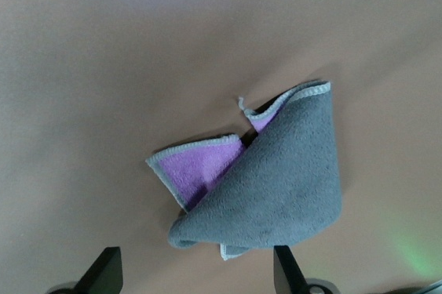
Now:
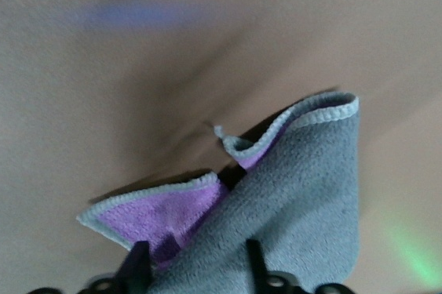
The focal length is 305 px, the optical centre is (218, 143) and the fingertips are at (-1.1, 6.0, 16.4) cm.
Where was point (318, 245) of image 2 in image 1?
[310, 193]
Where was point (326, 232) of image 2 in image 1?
[316, 184]
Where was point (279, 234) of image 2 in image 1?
[282, 182]
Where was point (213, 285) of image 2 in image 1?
[234, 216]
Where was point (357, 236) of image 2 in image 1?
[339, 190]
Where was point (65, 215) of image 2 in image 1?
[138, 159]
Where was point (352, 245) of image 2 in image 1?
[335, 196]
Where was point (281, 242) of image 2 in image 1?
[283, 189]
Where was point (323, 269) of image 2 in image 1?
[313, 212]
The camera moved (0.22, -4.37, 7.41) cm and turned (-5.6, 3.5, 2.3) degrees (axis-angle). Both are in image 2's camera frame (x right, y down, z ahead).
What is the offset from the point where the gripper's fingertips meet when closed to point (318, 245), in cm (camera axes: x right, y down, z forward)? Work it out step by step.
Same point in image 1: (310, 193)
Lens distortion: small
With the camera's turn undone = (310, 193) rotated by (5.6, -3.5, -2.3) degrees = (290, 159)
Disparity in y = 159 - 245 = -86 px
Pixels from centre = 159 - 143 = 16 px
Depth = (focal length * move down - pixels from centre * move ahead) / disparity = (305 * (-4.37) - 16 * 7.41) / (-86) = (-1332.85 - 118.56) / (-86) = -1451.41 / (-86) = 16.9 cm
Right of the camera = (x - centre x) * depth / focal length = (318 - 218) * 16.9 / 305 = 5.5 cm
Down from the camera = (y - centre y) * depth / focal length = (245 - 143) * 16.9 / 305 = 5.7 cm
Offset = (right, down, depth) - fingertips = (5.5, 5.7, 16.9) - (-1.1, 6.0, 16.4) = (6.6, -0.3, 0.5) cm
Is that point where the fingertips would close? no
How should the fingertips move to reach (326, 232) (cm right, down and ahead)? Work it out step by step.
Same point in image 1: (316, 184)
Lens distortion: small
With the camera's turn undone = (316, 184) rotated by (5.6, -3.5, -2.3) degrees = (296, 150)
Disparity in y = 150 - 232 = -82 px
Pixels from centre = 150 - 143 = 7 px
Depth = (focal length * move down - pixels from centre * move ahead) / disparity = (305 * (-4.37) - 7 * 7.41) / (-82) = (-1332.85 - 51.87) / (-82) = -1384.72 / (-82) = 16.9 cm
Right of the camera = (x - centre x) * depth / focal length = (326 - 218) * 16.9 / 305 = 6.0 cm
Down from the camera = (y - centre y) * depth / focal length = (232 - 143) * 16.9 / 305 = 4.9 cm
Offset = (right, down, depth) - fingertips = (6.0, 4.9, 16.9) - (-1.1, 6.0, 16.4) = (7.1, -1.1, 0.5) cm
Is that point where the fingertips would close? no
